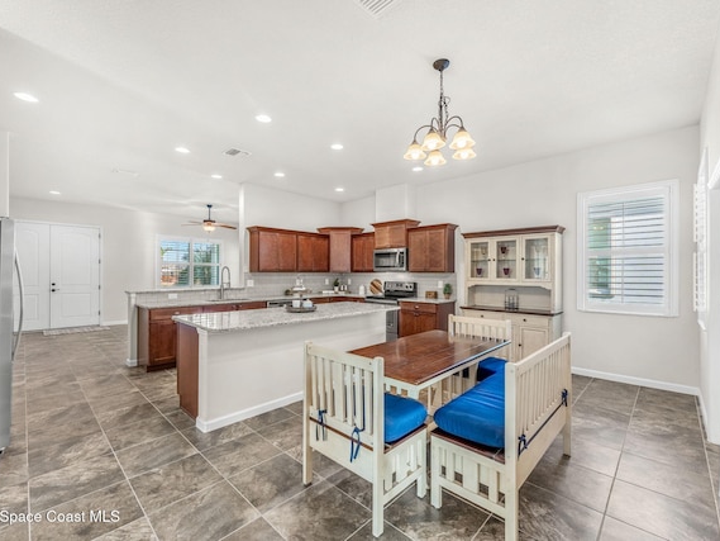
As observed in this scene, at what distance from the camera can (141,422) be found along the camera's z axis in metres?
3.02

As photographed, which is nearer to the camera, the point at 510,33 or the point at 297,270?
the point at 510,33

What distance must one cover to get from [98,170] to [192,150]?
2.18 metres

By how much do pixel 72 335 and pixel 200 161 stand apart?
4999 mm

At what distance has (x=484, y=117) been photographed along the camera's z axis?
3.54m

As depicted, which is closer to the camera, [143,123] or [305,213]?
[143,123]

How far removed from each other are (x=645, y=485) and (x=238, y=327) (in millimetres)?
3068

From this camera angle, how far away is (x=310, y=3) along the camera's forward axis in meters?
2.04

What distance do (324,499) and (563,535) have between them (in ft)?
4.26

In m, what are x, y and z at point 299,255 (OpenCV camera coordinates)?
(-1.21, -0.30, 6.61)

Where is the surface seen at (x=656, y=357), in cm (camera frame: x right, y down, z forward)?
(342, 101, 399)

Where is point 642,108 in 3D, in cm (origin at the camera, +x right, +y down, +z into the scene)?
(276, -159, 337)

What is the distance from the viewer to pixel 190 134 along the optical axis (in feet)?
13.1

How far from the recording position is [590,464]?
2444mm

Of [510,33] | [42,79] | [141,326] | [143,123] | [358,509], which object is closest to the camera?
[358,509]

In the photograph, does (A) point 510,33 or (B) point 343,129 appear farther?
(B) point 343,129

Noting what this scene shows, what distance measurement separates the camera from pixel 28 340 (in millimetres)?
6299

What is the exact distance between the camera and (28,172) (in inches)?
214

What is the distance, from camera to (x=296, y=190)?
6.68 m

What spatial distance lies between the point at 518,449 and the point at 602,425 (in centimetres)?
198

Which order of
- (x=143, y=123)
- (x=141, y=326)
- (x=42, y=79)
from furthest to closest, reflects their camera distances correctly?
1. (x=141, y=326)
2. (x=143, y=123)
3. (x=42, y=79)

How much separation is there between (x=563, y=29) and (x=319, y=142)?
107 inches

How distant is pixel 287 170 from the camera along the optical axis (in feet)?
17.6
